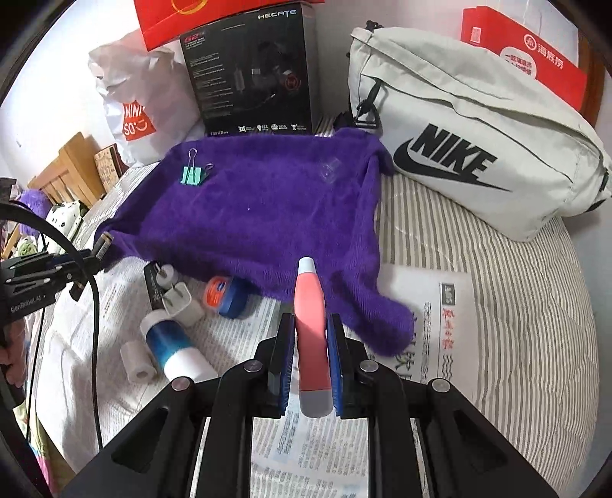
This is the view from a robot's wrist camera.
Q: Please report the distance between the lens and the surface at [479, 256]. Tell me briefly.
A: Somewhere near 20.5 cm.
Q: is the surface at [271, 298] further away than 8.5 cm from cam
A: Yes.
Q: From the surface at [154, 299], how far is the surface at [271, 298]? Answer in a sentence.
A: That's roughly 12.3 cm.
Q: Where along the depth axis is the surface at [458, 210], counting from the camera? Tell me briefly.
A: About 24.4 cm from the camera.
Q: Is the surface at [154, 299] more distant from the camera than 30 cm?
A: No.
